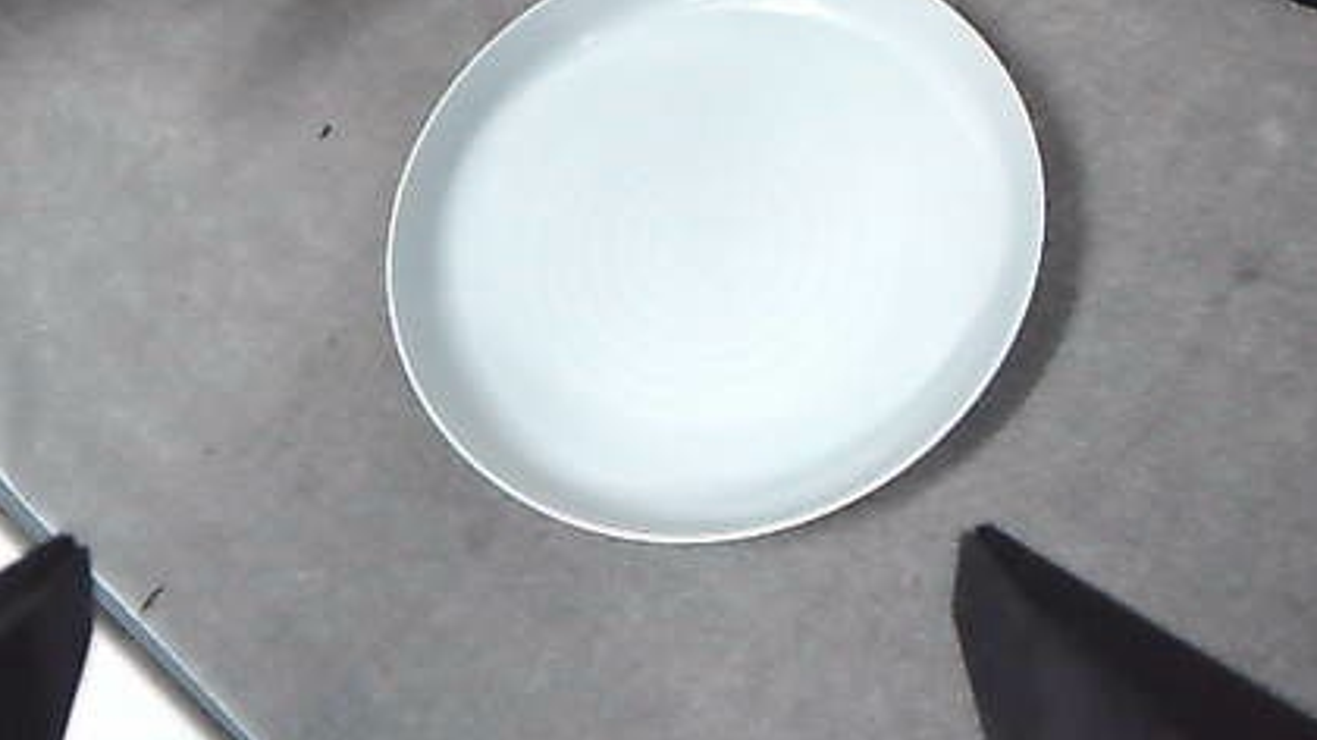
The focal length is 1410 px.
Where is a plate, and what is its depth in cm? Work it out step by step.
Pixel: (719, 224)
Edges: (390, 241), (1039, 241)
Size in pixels = 1039 - 390 = 649 px
True size ~ 18.3 cm
Depth = focal length * true size / size in pixels = 1410 * 18.3 / 649 = 39.8 cm
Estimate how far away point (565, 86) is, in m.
0.443
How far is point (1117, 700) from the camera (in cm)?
9.4
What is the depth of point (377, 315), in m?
0.436
